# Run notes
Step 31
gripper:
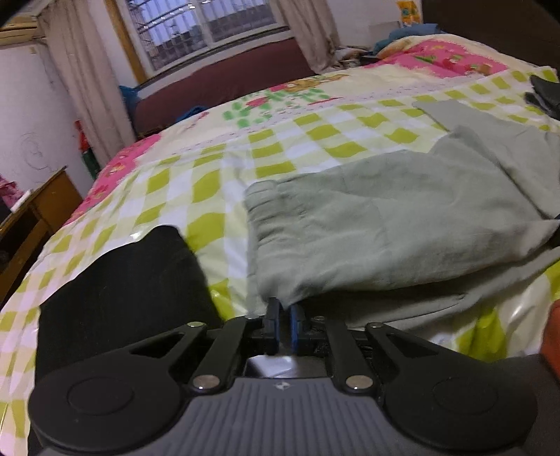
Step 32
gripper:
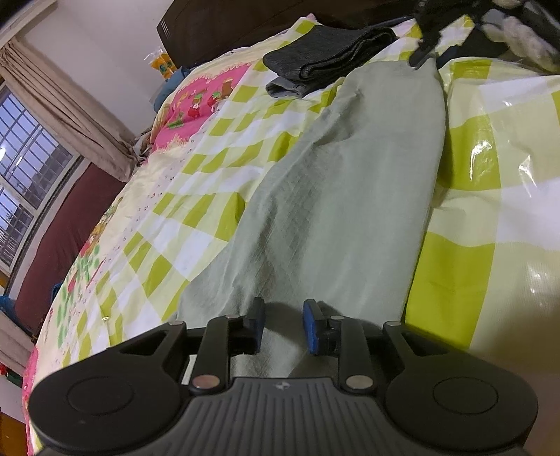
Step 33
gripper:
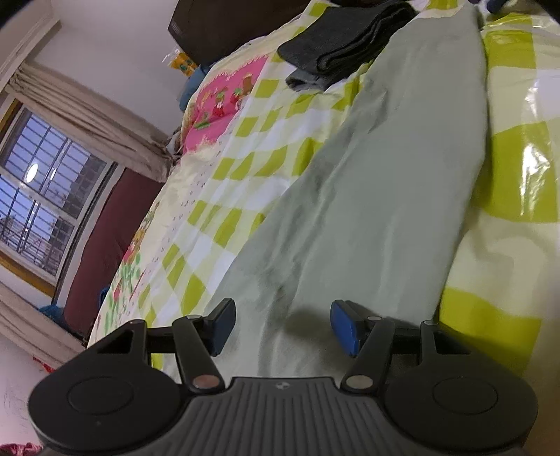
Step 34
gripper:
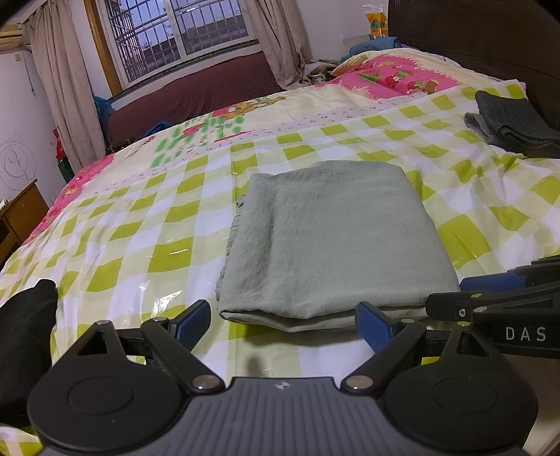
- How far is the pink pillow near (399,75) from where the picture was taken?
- Around 0.677 m.
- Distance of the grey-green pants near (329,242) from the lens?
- Around 0.230 m.
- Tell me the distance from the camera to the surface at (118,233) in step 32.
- Around 0.616 m.
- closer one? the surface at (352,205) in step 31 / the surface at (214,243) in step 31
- The surface at (352,205) in step 31.
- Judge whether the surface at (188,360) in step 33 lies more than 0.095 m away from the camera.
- No.
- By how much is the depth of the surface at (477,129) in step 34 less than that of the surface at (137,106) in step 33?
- 1.447 m.
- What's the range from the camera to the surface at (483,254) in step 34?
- Around 0.196 m.
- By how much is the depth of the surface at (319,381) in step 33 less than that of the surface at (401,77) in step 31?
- 0.631 m.
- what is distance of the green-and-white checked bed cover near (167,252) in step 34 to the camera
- Around 0.305 m.
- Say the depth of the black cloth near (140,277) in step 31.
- Around 0.201 m.
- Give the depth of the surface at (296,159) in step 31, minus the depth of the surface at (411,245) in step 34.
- 0.172 m.
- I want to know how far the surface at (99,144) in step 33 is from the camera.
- Around 1.642 m.
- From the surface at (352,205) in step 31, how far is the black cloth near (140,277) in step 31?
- Around 0.188 m.
